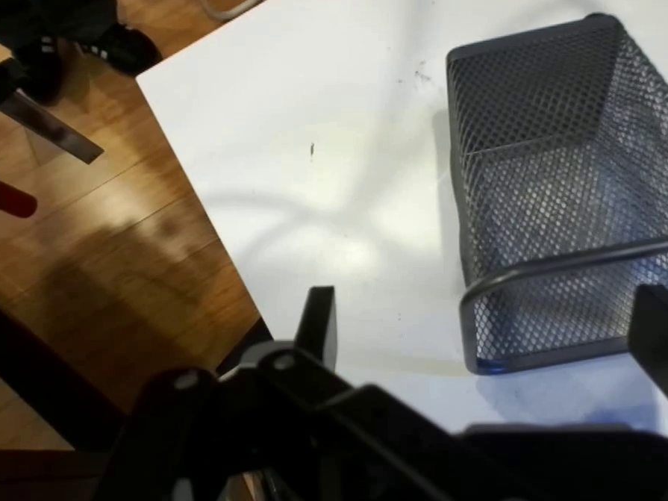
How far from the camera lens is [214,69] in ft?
1.052

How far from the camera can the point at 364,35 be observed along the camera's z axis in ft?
1.005

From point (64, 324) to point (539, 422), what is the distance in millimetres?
1124

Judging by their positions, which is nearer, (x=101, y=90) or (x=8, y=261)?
(x=8, y=261)

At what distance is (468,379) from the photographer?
230 millimetres

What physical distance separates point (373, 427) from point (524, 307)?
154 mm

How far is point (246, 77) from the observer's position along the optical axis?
313 mm

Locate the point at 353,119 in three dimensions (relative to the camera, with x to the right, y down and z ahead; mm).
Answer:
(11, -69, 288)

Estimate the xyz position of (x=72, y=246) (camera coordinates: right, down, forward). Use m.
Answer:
(-0.549, -0.010, 1.209)

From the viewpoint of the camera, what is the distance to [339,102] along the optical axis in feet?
0.963

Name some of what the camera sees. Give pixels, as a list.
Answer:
- holder (534, 177)

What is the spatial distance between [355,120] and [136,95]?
3.774 feet

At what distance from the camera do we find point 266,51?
0.317 meters

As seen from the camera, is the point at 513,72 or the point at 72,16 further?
the point at 72,16

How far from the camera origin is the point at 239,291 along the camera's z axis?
110.0 cm

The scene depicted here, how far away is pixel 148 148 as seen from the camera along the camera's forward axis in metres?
1.251

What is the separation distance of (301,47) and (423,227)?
13.3 cm

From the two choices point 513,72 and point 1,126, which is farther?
point 1,126
